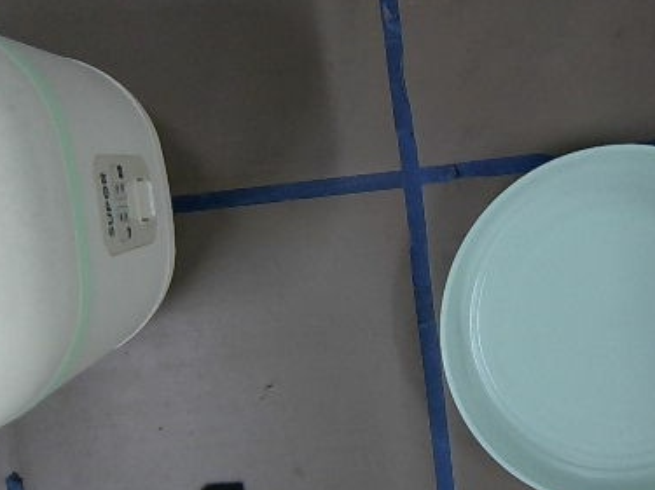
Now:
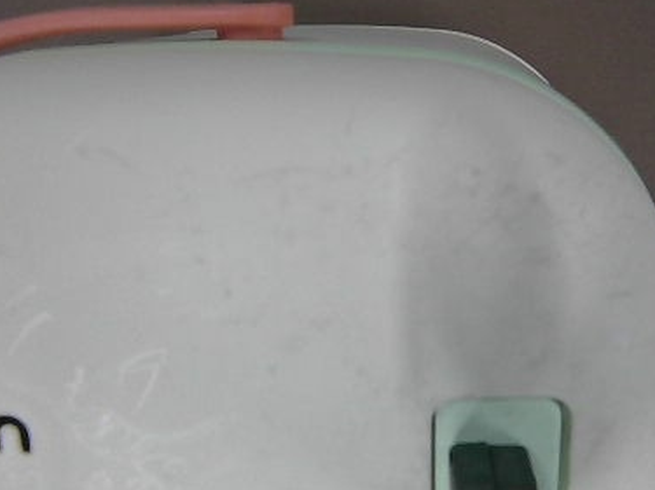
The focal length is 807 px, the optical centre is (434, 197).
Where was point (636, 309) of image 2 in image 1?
out of view
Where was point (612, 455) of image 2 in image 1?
out of view
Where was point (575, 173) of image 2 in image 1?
out of view
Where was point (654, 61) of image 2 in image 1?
[219, 72]
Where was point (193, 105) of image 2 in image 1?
out of view
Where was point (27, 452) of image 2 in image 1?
out of view
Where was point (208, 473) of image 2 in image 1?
out of view
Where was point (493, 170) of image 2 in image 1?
out of view
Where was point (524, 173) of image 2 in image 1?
out of view
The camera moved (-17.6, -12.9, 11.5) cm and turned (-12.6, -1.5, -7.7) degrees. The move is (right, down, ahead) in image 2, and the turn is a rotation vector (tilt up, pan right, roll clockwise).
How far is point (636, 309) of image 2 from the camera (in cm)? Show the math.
In image 1: out of view, so can't triangulate
Estimated depth ~ 14.7 cm
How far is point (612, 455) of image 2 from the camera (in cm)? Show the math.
In image 1: out of view, so can't triangulate
Estimated depth ~ 15.2 cm
